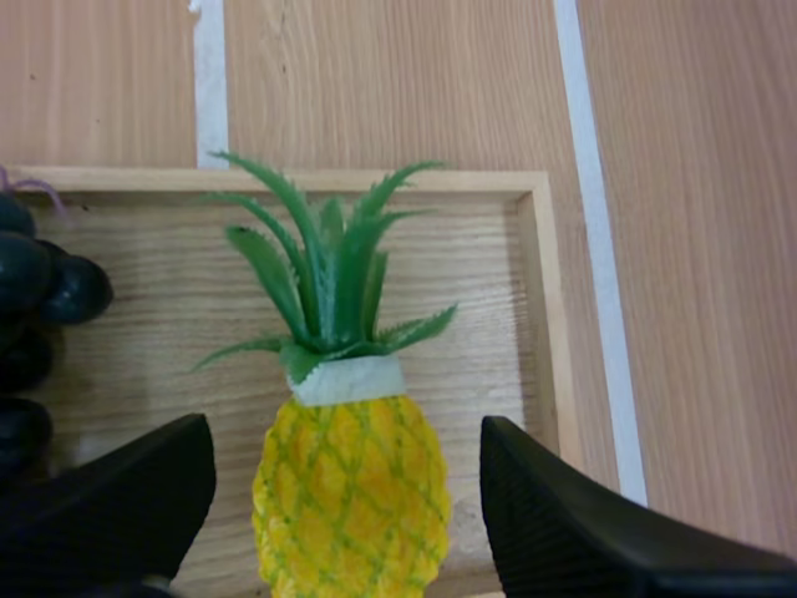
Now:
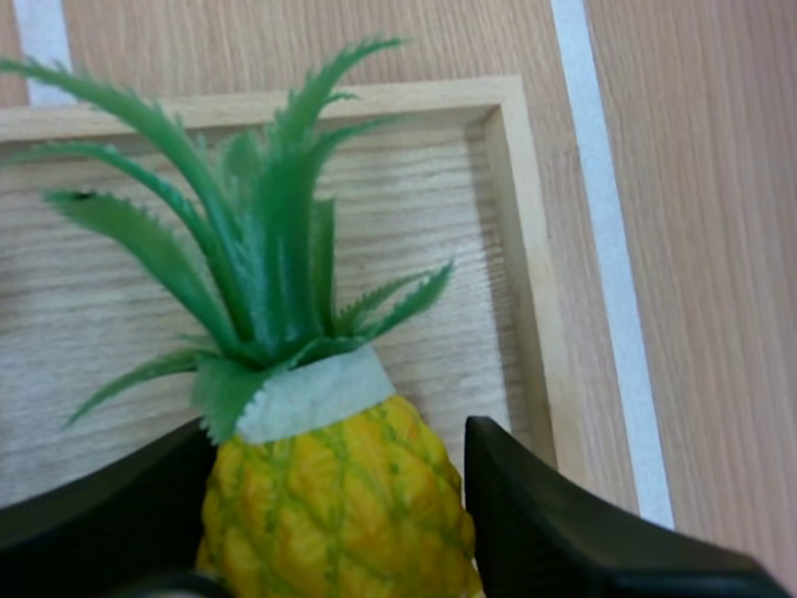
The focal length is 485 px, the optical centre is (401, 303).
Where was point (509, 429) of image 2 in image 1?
[526, 430]
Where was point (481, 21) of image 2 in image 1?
[518, 129]
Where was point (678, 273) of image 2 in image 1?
[659, 325]
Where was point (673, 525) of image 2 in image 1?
hidden
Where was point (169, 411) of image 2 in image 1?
[273, 392]
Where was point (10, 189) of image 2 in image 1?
[182, 222]
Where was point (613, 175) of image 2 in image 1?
[611, 247]
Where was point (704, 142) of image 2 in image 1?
[681, 228]
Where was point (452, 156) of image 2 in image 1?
[493, 224]
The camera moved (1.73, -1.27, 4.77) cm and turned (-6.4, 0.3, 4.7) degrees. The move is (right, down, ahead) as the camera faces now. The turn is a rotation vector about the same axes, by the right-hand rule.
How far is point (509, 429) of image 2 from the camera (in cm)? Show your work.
In image 1: (526, 430)
Lens distortion: small
With the camera's turn undone = (526, 430) rotated by (6.4, -0.3, -4.7) degrees = (528, 363)
Parallax in y = 363 − 429 = -66 px
Pixels from centre = 363 − 303 = 60 px
Depth = (focal length × move down − pixels from centre × move ahead) ÷ parallax = (485 × (-1.27) − 60 × 4.77) ÷ (-66) = (-615.95 − 286.2) ÷ (-66) = -902.15 ÷ (-66) = 13.7 cm
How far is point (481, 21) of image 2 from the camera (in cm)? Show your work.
In image 1: (518, 129)
Lens distortion: small
With the camera's turn undone = (518, 129) rotated by (6.4, -0.3, -4.7) degrees = (503, 56)
Parallax in y = 56 − 21 = 35 px
Pixels from centre = 56 − 303 = -247 px
Depth = (focal length × move down − pixels from centre × move ahead) ÷ parallax = (485 × (-1.27) − (-247) × 4.77) ÷ 35 = (-615.95 − (-1178.19)) ÷ 35 = 562.24 ÷ 35 = 16.1 cm
